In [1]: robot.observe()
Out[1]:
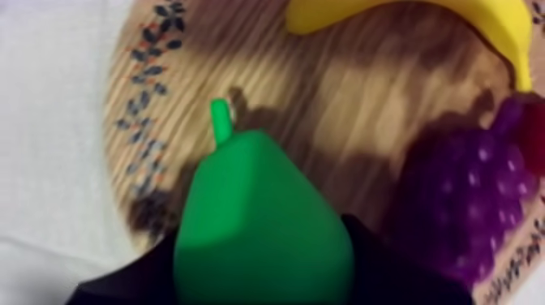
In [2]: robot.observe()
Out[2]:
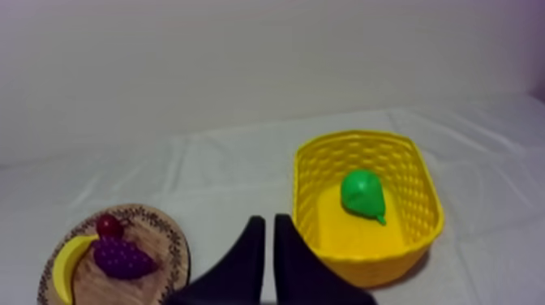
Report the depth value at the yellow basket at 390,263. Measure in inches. Approx. 12.1 inches
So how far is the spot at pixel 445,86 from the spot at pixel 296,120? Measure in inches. Approx. 14.0 inches
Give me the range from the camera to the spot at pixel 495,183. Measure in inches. Approx. 18.4 inches
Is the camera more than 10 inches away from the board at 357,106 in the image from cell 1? No
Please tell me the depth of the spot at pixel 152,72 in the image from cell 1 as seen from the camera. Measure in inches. Approx. 5.4 inches
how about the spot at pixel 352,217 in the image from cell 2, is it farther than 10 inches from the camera Yes
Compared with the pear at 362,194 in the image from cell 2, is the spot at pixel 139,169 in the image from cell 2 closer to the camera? No
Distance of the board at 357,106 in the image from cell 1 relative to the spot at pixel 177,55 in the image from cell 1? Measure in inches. Approx. 3.5 inches
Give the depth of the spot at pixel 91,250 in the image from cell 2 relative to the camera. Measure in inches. Approx. 18.1 inches
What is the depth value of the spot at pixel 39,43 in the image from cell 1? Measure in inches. Approx. 5.4 inches
